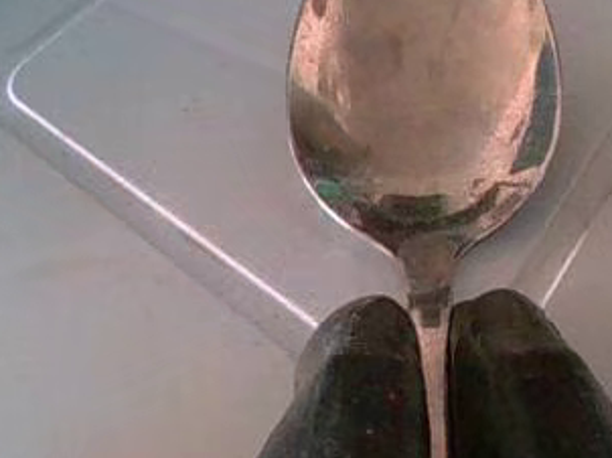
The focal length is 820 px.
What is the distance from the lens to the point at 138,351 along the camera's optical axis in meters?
0.109

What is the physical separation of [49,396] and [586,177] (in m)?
0.081

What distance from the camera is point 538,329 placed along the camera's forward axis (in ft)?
0.277

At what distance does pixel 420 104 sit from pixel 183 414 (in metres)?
0.055

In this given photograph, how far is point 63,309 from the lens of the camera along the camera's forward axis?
0.116 m

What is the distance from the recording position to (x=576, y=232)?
0.113 m

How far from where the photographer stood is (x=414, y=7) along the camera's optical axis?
120mm

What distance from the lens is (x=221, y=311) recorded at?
112 mm

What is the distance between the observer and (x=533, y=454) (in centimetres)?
6.4

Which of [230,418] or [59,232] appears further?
[59,232]

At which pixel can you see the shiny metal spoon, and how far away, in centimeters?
[424, 57], 11.9 centimeters

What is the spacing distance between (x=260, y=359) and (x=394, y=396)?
36 millimetres

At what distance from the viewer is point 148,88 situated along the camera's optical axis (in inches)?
5.63

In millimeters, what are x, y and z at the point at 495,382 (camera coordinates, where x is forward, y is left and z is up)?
(73, -17, -14)

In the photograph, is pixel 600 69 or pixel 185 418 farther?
pixel 600 69

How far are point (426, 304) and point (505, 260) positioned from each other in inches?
0.54

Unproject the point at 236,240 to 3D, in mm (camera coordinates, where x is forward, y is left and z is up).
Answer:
(118, 10, -2)
